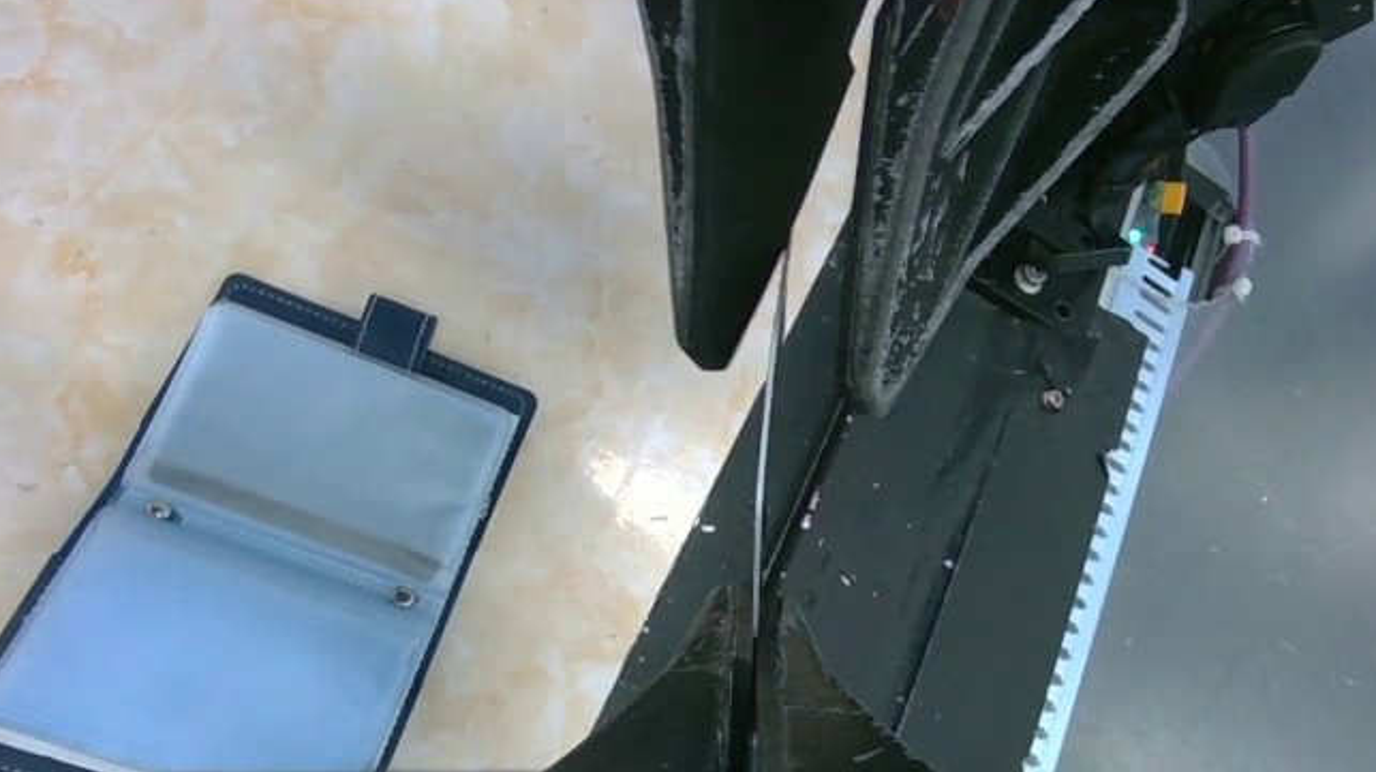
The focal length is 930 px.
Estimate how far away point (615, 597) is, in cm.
31.1
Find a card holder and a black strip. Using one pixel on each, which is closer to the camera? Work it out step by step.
Card holder: pixel (234, 552), depth ≈ 26.4 cm
Black strip: pixel (897, 629), depth ≈ 34.0 cm
Depths: 26.4 < 34.0
Closer to the camera: card holder
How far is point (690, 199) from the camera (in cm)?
13.1
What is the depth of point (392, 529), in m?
0.279
